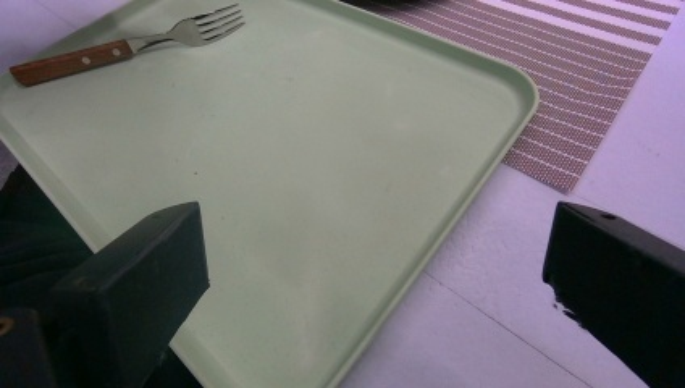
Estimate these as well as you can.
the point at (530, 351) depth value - 0.16 m.
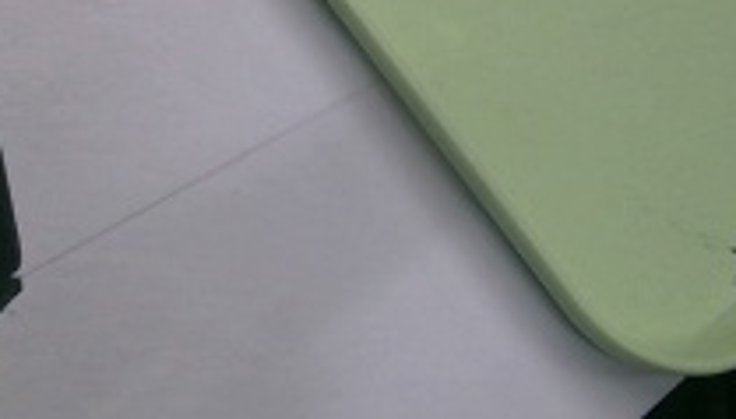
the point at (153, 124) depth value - 0.18 m.
